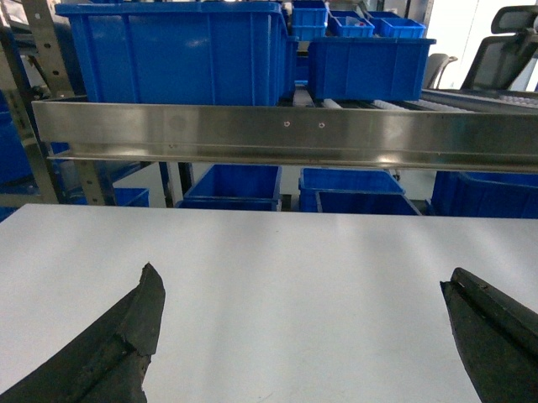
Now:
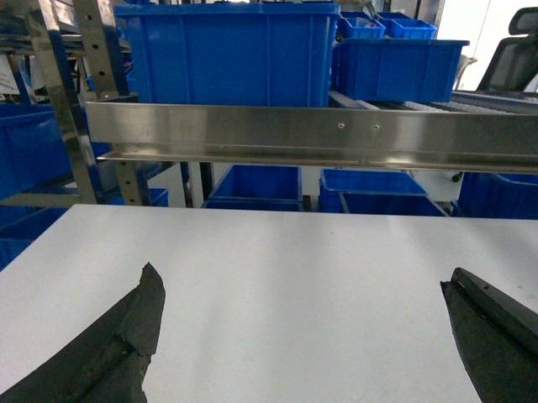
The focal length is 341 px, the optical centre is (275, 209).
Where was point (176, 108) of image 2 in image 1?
[122, 107]
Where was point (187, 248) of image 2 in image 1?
[130, 247]
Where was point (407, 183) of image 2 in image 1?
[387, 182]
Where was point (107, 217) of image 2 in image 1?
[57, 216]
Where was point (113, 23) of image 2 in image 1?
[66, 22]
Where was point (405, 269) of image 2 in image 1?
[344, 267]
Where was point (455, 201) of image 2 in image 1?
[429, 200]
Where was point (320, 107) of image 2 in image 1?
[266, 105]
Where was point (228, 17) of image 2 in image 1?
[168, 15]
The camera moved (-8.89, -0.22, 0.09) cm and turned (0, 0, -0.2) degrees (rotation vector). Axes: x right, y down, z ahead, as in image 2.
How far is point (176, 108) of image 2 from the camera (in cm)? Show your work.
Match in image 1: (122, 107)
Lens distortion: small
Without the rotation = (122, 107) rotated by (0, 0, 0.2) degrees = (122, 106)
Shift in x = 122 - 176 = -54 px
Pixels from centre = 122 - 275 = -153 px
Depth = (focal length * move right - pixels from centre * move ahead) / shift = (341 * (-8.89) - (-153) * 0.09) / (-54) = (-3031.49 - (-13.77)) / (-54) = -3017.72 / (-54) = 55.9 cm
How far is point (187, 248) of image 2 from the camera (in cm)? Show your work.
Match in image 1: (130, 247)
Lens distortion: small
Without the rotation = (130, 247) rotated by (0, 0, 0.2) degrees = (130, 246)
Shift in x = 130 - 187 = -57 px
Pixels from centre = 130 - 275 = -145 px
Depth = (focal length * move right - pixels from centre * move ahead) / shift = (341 * (-8.89) - (-145) * 0.09) / (-57) = (-3031.49 - (-13.05)) / (-57) = -3018.44 / (-57) = 53.0 cm
